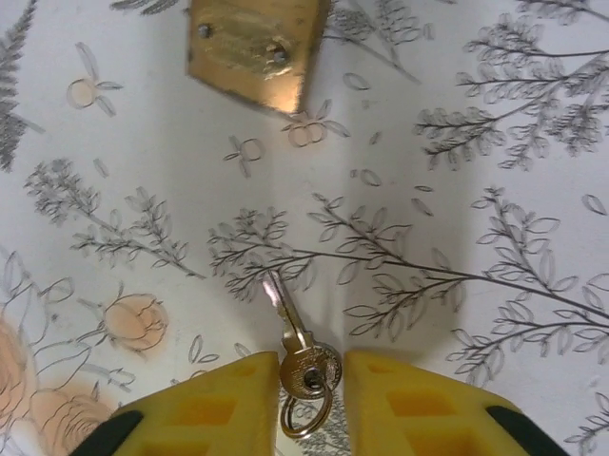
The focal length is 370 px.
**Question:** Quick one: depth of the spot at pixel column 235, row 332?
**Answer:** Around 9.8 cm

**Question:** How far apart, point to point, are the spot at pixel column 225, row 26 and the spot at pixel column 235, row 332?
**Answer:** Around 7.3 cm

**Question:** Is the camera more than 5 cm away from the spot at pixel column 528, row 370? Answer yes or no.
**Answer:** Yes

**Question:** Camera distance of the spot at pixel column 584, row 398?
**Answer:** Around 8.5 cm

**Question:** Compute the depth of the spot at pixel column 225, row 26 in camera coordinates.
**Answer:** Around 7.7 cm

